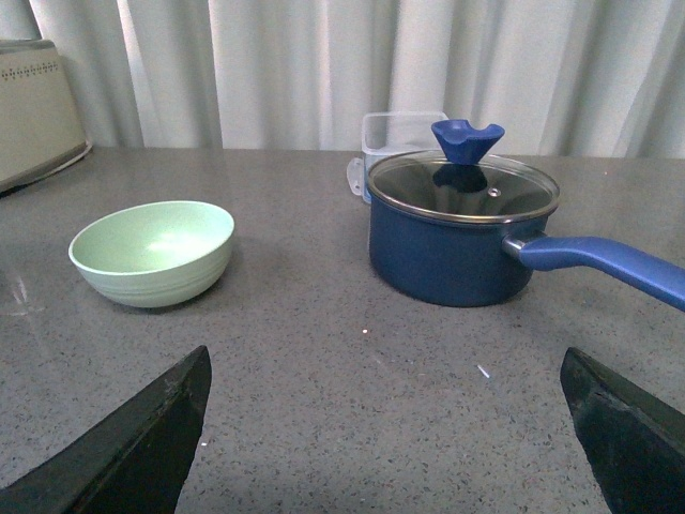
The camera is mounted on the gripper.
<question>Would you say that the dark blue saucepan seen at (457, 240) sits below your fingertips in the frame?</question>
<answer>no</answer>
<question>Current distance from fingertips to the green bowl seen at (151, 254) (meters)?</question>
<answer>~0.379 m</answer>
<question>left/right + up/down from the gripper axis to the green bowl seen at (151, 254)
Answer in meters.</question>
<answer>0.200 m left, 0.135 m down</answer>
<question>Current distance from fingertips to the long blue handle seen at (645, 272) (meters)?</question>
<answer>~0.228 m</answer>
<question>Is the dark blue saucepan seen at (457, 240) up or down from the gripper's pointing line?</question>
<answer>down</answer>
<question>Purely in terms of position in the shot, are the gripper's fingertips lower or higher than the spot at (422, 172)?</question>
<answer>lower</answer>
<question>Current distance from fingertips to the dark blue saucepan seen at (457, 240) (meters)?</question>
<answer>~0.249 m</answer>
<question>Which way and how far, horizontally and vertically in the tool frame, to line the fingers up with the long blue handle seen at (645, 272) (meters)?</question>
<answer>0.171 m right, 0.060 m down</answer>
